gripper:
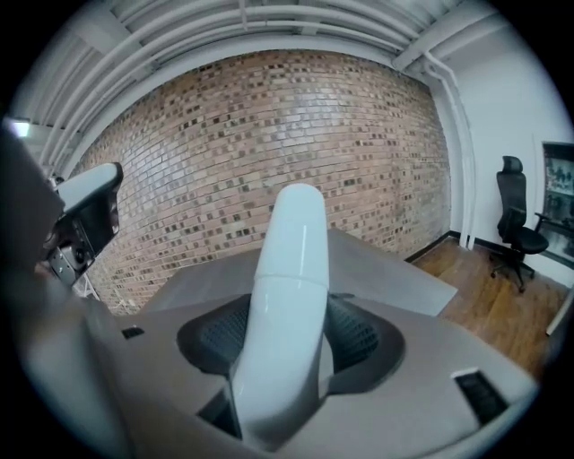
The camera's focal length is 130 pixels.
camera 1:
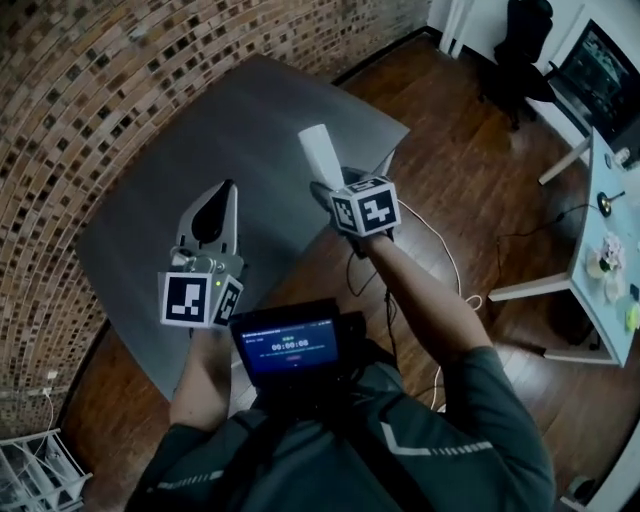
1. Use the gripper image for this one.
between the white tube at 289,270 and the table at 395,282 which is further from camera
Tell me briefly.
The table is further.
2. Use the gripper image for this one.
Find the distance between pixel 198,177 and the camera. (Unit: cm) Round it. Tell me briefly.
About 83 cm.
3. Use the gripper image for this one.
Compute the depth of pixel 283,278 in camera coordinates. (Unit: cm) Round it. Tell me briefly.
The camera is 10 cm from pixel 283,278.
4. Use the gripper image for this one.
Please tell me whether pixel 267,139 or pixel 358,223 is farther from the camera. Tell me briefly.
My answer is pixel 358,223.
